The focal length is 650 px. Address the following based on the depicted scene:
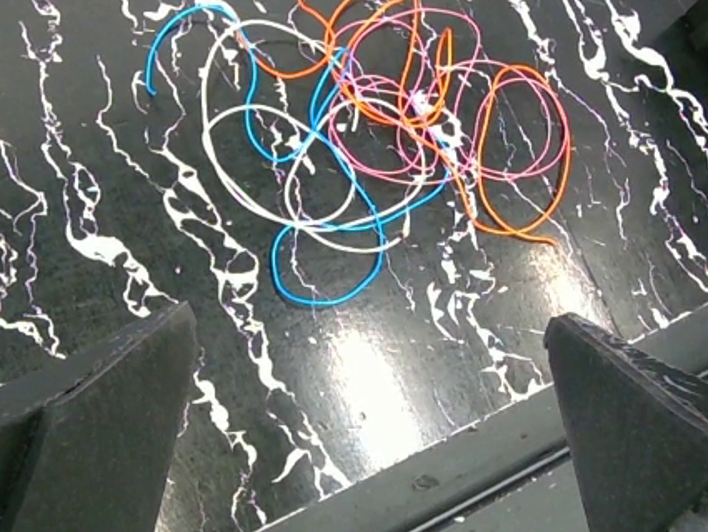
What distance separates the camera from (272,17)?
0.411 m

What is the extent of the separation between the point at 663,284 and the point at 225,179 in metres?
0.287

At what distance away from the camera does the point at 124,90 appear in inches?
15.18

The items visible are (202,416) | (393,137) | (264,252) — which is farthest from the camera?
(393,137)

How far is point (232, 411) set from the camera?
0.359m

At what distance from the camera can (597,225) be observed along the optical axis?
417 millimetres

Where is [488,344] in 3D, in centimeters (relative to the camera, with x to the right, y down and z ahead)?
(8.1, 4.7, 38.9)

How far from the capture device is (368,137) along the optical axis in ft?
1.325

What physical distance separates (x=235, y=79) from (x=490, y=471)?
28.0cm

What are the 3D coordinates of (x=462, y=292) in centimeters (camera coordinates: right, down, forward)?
(6.6, 1.6, 39.3)

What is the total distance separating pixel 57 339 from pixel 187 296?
0.070 metres

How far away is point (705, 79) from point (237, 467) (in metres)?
0.414

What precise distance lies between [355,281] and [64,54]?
0.715ft

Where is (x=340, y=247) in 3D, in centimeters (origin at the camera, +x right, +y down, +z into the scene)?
(-0.8, -1.1, 38.5)

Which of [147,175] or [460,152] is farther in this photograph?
[460,152]

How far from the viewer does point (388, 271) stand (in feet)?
1.275

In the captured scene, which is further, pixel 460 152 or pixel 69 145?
pixel 460 152

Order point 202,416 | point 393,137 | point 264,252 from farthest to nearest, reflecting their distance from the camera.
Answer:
point 393,137 > point 264,252 > point 202,416

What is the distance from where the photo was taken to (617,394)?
0.362ft

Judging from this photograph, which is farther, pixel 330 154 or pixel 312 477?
pixel 330 154

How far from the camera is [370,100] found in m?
0.405

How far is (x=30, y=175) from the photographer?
0.368m

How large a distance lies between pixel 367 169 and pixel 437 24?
122 millimetres
